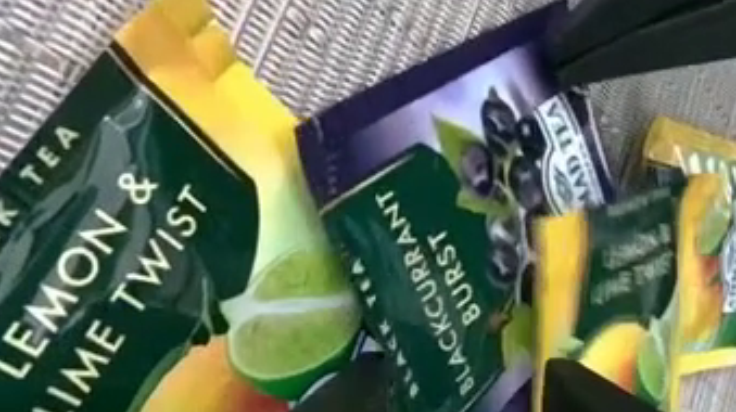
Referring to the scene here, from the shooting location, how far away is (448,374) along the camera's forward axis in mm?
112

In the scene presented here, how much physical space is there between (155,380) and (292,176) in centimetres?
3.2

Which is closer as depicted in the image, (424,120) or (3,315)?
(3,315)

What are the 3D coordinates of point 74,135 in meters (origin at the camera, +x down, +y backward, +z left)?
(-0.007, -0.080, 0.032)

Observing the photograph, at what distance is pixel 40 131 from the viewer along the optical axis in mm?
78

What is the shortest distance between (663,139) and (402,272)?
0.093 m

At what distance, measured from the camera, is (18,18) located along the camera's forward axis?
76 millimetres

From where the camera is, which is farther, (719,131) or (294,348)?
(719,131)

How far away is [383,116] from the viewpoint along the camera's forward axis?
106 millimetres

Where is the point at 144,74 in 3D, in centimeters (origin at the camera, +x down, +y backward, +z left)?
(-1.5, -8.5, 2.6)

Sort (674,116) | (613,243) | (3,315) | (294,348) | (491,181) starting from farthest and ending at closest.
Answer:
(674,116) > (613,243) > (491,181) > (294,348) > (3,315)

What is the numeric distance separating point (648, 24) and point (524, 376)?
6.5 centimetres

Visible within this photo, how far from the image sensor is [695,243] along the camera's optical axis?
0.573 ft

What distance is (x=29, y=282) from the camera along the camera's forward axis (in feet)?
0.251

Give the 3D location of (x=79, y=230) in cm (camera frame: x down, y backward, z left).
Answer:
(0.3, -8.0, 3.2)

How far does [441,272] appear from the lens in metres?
0.110

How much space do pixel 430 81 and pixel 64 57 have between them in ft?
0.177

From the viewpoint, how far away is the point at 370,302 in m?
0.102

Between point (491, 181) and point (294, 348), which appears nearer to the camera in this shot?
point (294, 348)

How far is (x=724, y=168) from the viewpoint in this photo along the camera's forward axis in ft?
0.615

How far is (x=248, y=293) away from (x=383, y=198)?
0.024 m

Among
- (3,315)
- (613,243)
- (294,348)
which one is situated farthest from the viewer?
(613,243)
